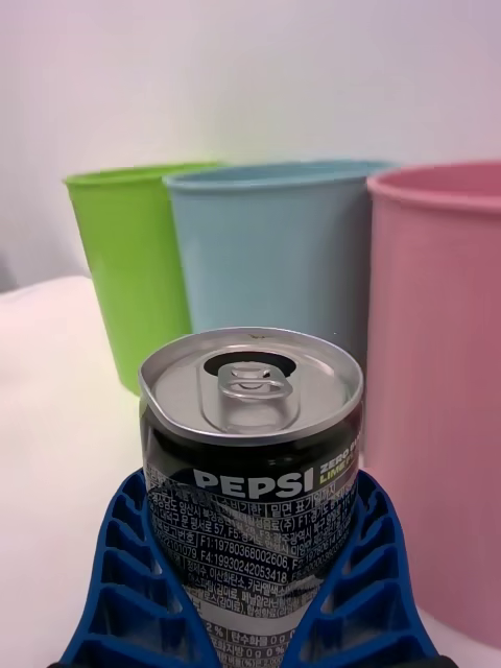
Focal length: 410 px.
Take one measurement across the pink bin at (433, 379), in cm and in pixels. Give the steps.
Physical size ≈ 25.2 cm
Opposite edges: (433, 166), (433, 615)
Size in pixels = 615 − 166 = 449 px
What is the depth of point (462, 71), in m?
0.273
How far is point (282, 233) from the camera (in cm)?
23.3
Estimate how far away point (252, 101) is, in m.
0.403
